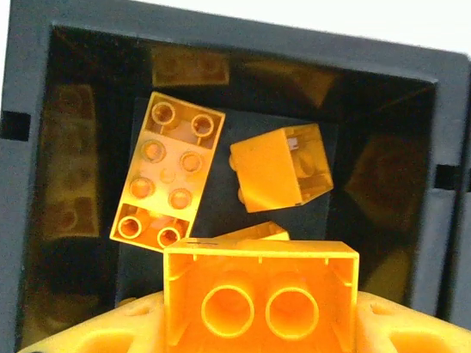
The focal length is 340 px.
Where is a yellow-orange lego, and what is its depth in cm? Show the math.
Location: (179, 137)
Edges: (145, 248), (189, 103)
Size in pixels = √((189 − 145)² + (248 − 103)²) = 152 px
True size ≈ 6.2 cm
Depth = focal length × true size ÷ size in pixels = 340 × 6.2 ÷ 152 = 13.9 cm
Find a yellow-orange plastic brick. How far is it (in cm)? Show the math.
Location: (259, 309)
Edges: (165, 307), (354, 312)
Size in pixels = √((354 − 165)² + (312 − 307)²) = 189 px
True size ≈ 4.4 cm
Depth = focal length × true size ÷ size in pixels = 340 × 4.4 ÷ 189 = 7.9 cm
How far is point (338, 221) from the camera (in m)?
0.153
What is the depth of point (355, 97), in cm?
11.5
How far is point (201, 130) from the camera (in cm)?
14.7
